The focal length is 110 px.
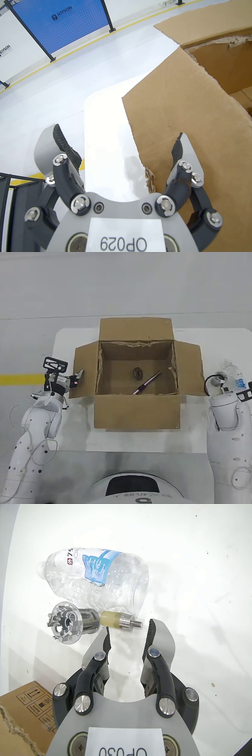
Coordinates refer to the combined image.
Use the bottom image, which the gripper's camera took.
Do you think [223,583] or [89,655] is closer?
[89,655]

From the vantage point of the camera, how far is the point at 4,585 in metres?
0.286

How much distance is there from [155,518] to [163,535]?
27 millimetres

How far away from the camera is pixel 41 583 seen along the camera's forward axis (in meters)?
0.229

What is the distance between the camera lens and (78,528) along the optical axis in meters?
0.181

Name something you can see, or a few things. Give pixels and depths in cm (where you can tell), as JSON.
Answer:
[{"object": "plastic bottle", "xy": [96, 578]}, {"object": "metal fitting", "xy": [77, 621], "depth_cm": 14.4}]

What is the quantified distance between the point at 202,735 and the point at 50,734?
0.256 m

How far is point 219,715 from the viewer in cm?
14.3

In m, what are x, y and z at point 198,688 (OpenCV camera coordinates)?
(0.098, 0.080, 0.149)

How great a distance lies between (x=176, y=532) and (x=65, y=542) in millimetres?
190

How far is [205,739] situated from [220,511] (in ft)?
1.018

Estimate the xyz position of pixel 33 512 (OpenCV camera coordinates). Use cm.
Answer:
(-21.0, -26.4, 21.7)

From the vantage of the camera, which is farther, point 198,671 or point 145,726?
point 198,671

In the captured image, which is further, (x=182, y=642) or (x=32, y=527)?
(x=32, y=527)

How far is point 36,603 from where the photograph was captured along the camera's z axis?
0.798ft

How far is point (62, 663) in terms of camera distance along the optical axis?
23.9 centimetres

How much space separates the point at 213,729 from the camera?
149 mm

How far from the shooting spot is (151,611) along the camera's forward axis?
158 mm
